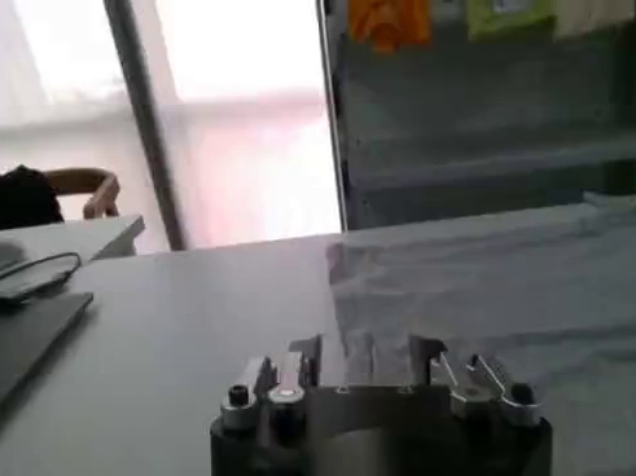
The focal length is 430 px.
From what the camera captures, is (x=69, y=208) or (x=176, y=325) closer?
(x=176, y=325)

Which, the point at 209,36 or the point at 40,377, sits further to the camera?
the point at 209,36

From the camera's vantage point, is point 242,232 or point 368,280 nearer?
point 368,280

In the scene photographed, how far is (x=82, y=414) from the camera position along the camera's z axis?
289 millimetres

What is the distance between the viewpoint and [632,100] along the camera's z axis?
1279 millimetres

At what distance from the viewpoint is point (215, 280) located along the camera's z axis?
461mm

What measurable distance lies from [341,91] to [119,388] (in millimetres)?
1198

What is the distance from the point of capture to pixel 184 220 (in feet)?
5.760

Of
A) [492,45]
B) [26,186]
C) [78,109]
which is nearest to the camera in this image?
[492,45]

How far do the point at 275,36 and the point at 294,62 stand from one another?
0.105m

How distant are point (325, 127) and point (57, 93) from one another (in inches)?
39.28

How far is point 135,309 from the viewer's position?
0.422 meters

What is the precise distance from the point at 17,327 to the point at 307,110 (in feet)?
4.279

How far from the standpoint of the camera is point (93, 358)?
350 millimetres

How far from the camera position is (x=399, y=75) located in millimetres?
1324

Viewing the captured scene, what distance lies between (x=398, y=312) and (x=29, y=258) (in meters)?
0.521

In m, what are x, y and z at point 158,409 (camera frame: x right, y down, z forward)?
(-0.104, 0.112, 0.283)

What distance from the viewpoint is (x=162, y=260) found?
534 mm

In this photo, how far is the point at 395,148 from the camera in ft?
4.190

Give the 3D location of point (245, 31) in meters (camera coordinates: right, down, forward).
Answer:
(-0.247, -0.708, 1.484)

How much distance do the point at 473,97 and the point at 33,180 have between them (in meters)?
1.484

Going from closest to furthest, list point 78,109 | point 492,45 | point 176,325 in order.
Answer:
point 176,325
point 492,45
point 78,109

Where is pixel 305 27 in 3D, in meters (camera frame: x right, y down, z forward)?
(-0.042, -0.713, 1.457)
